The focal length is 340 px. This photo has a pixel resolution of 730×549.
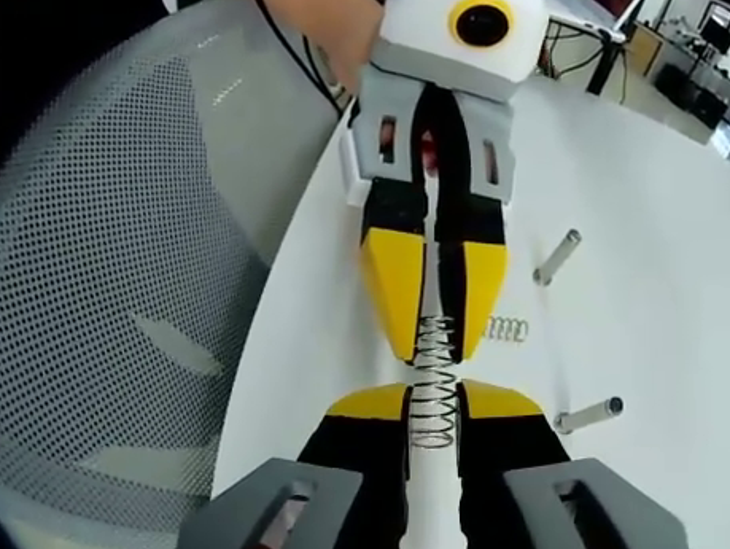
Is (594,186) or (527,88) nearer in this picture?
(594,186)

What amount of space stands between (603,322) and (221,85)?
0.363 meters

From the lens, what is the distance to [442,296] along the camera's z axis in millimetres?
136

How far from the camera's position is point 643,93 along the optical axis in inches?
97.84

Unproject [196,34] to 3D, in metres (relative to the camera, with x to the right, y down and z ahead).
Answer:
(-0.138, -0.170, 0.182)

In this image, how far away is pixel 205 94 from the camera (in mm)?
207

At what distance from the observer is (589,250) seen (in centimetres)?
26.5

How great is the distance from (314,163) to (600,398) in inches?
13.14

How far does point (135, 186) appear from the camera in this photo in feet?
0.559

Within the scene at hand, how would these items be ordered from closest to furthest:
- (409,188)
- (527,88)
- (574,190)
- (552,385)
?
(409,188)
(552,385)
(574,190)
(527,88)

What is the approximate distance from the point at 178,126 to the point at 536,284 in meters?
0.294

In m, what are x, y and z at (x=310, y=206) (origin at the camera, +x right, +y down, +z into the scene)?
(-0.046, -0.056, 0.276)

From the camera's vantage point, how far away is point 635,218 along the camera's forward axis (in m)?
0.293

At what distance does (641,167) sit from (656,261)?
0.657 ft

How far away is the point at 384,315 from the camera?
12.2 centimetres

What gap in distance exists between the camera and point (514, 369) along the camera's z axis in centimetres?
20.7

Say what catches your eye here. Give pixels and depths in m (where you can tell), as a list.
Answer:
- pin [557, 256]: 0.216 m
- mesh office chair [91, 261]

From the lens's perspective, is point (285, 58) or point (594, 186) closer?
point (285, 58)
